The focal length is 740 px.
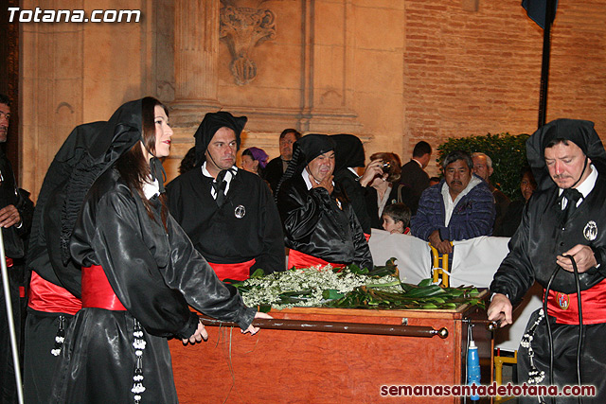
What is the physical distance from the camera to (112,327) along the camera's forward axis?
11.1ft

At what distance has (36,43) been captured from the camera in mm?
10070

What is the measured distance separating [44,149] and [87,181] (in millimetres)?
6659

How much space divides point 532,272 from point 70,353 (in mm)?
2453

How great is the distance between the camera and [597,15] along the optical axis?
46.0 feet

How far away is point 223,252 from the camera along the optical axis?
198 inches

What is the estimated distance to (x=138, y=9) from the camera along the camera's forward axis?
10047mm

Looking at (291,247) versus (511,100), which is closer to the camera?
(291,247)

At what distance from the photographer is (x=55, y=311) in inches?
172

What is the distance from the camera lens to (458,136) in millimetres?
13188

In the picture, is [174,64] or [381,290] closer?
[381,290]

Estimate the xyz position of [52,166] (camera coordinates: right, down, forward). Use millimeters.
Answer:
(-1521, -213, 4480)

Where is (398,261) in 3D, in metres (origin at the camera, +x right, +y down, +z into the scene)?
(0.91, 0.57, 7.05)

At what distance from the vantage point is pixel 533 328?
3996 mm

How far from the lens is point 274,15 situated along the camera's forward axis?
11.2 meters

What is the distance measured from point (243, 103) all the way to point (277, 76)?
69cm

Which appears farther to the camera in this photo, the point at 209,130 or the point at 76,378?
the point at 209,130

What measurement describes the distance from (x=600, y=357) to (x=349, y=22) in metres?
8.34

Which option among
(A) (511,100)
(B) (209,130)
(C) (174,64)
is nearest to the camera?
(B) (209,130)

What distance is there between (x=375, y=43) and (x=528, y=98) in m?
3.76

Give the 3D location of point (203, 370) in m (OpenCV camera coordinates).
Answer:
(-0.57, 0.97, 4.23)

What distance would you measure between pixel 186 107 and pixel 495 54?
6.36m

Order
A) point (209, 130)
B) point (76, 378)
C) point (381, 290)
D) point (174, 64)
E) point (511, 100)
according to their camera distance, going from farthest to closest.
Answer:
point (511, 100)
point (174, 64)
point (209, 130)
point (381, 290)
point (76, 378)
